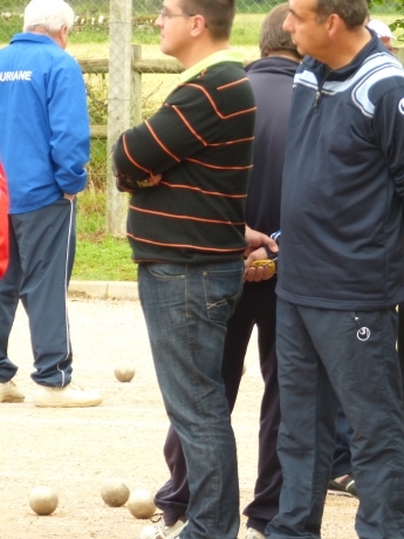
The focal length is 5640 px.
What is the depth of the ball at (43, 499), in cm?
1820.0
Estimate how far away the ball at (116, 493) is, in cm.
1835.0
